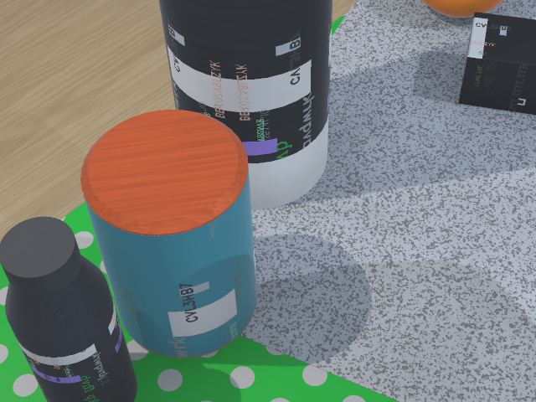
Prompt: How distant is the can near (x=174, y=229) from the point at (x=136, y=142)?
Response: 5.2 cm

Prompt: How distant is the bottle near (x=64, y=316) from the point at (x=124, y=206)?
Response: 5.1 cm

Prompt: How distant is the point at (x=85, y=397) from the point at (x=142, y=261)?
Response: 7.1 cm

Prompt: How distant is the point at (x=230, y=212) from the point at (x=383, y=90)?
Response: 22.8 cm

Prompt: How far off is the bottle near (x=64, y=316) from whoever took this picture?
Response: 34.6 cm

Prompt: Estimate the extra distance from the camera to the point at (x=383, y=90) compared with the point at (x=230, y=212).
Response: 19.4 cm

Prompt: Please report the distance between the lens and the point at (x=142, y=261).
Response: 37.2 cm

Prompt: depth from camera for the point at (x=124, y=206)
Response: 36.0 cm

